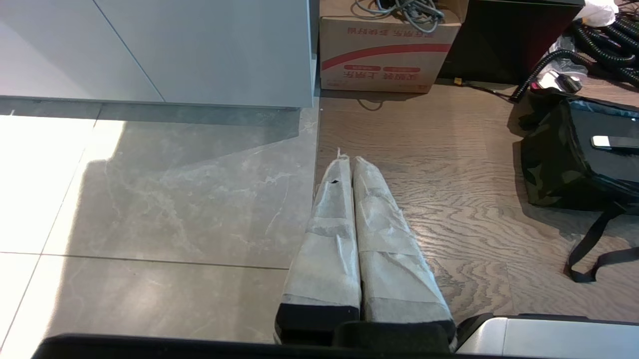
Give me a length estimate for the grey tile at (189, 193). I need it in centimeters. Around 59.7cm long.
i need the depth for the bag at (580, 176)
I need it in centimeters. Its depth is about 63.4cm.
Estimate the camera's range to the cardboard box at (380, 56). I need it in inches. 31.0in.
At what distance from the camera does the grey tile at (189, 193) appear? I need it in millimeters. I'd say 788mm.
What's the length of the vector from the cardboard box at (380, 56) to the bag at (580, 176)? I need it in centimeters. 49.4cm or so.
